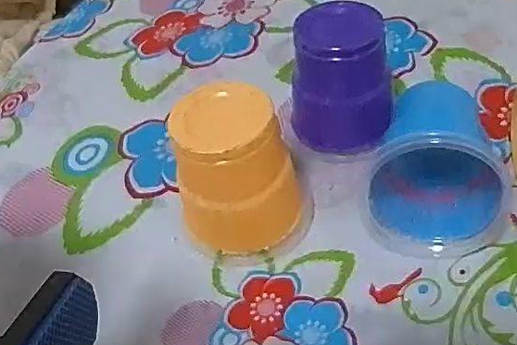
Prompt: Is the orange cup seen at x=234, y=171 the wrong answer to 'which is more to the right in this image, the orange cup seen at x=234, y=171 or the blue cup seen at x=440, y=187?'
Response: Yes.

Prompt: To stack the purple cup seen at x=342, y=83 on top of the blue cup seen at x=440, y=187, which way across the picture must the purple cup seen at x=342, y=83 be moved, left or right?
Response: Right.

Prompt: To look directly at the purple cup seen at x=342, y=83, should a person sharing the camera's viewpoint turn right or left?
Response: Right.

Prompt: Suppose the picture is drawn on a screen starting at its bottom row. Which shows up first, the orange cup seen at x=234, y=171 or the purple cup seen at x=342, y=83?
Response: The orange cup.

